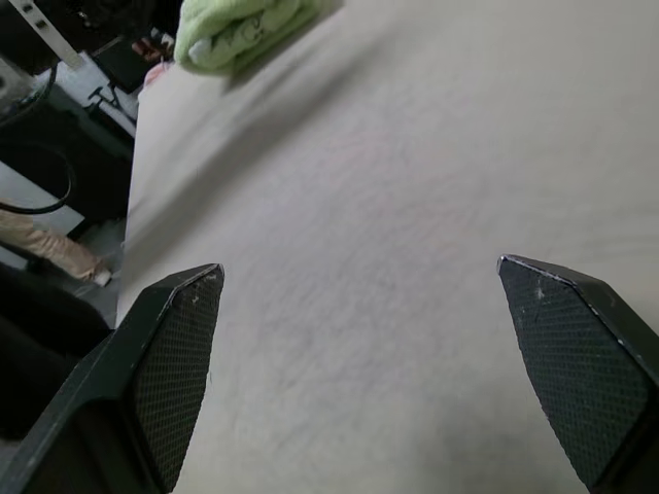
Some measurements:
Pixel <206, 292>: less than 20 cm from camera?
yes
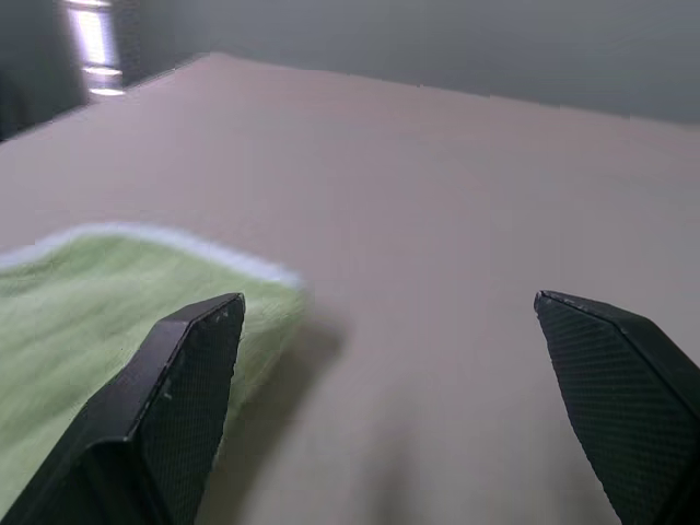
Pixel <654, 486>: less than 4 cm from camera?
no
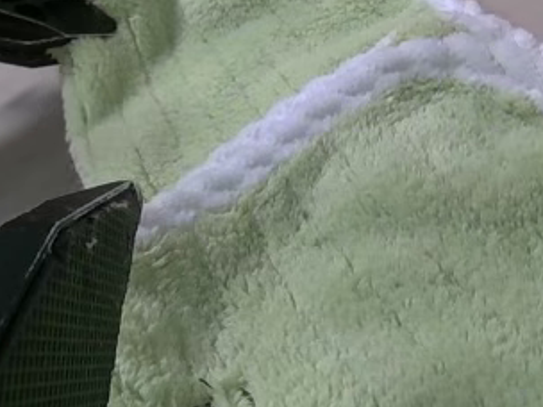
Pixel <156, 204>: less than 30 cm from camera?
yes
